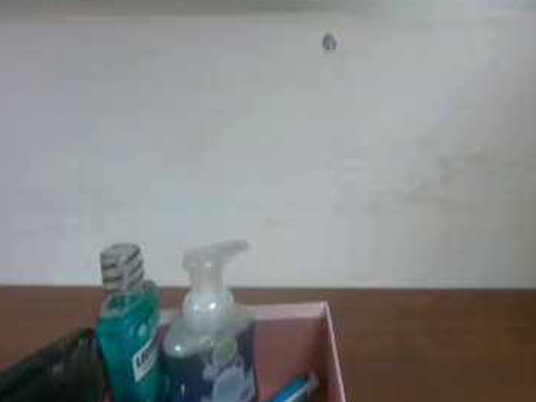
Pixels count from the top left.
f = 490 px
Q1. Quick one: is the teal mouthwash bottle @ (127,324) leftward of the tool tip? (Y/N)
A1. Y

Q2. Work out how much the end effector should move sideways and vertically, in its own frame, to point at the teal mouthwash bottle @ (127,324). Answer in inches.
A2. left by 6.6; down by 7.6

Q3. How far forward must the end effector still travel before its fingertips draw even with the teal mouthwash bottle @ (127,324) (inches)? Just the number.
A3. 8.8

